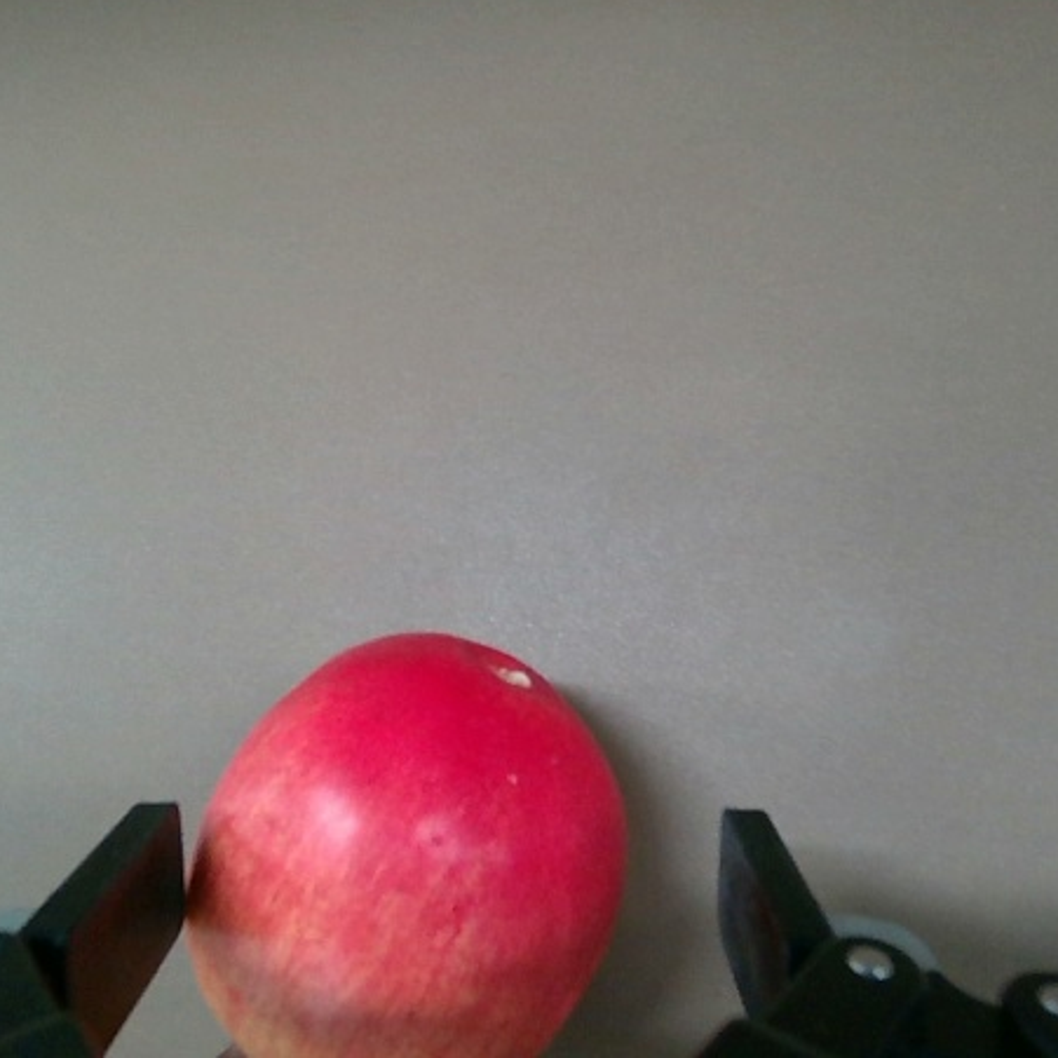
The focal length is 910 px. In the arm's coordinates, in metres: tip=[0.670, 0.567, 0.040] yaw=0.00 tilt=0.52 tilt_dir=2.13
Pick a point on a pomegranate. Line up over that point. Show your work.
Pomegranate: at (411, 850)
Where the gripper would land: (462, 828)
Gap right in the image ≈ 0.003 m
Gap up in the image ≈ -0.003 m
Image right, in the arm's axes = (cos(yaw), sin(yaw)) = (cos(0.00), sin(0.00)) = (1.000, 0.000)
Image up, in the arm's axes = (-sin(yaw), cos(yaw)) = (0.000, 1.000)
Move = gap right × image right + gap up × image up = 0.003 × (1.000, 0.000) + (-0.003) × (0.000, 1.000) = (0.003, -0.003) m
Target = tip + move = (0.670, 0.567) + (0.003, -0.003) = (0.673, 0.564) m
Length of the move = √(0.003² + (-0.003)²) = 0.004 m
Lined up before moving (within 0.02 m)? 0.004 < 0.02, so yes
